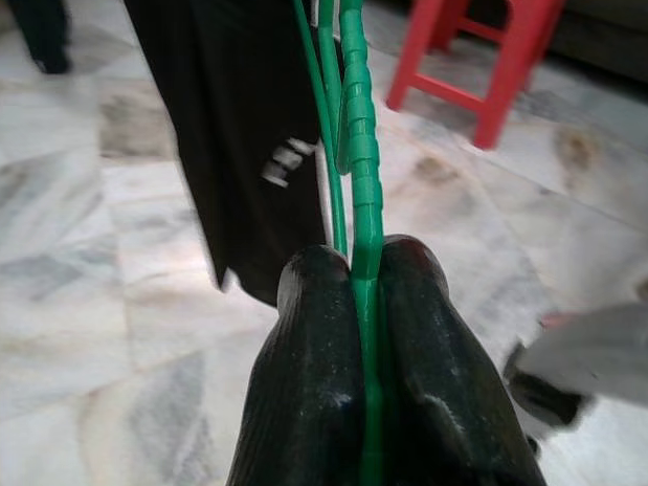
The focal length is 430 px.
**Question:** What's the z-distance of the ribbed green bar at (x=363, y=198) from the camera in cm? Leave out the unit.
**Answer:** 8.1

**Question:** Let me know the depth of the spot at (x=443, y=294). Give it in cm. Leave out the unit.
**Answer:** 7.1

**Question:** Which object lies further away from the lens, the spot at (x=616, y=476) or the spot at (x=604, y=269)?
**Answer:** spot at (x=604, y=269)

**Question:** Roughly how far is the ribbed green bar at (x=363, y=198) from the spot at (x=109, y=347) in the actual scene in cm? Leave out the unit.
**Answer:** 91.9

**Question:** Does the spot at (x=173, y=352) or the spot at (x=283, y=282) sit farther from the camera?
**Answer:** spot at (x=173, y=352)

